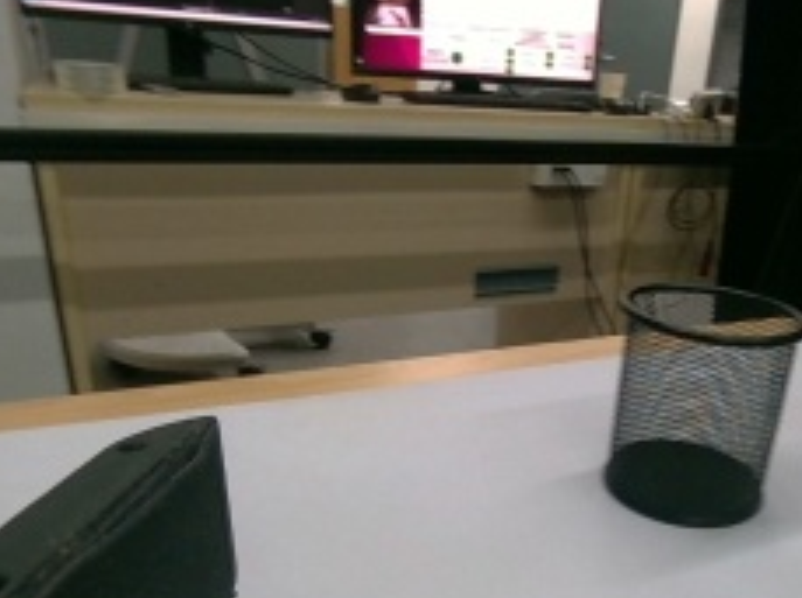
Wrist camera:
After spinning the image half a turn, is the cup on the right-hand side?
no
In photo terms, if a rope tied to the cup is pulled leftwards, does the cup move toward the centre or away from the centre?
toward the centre
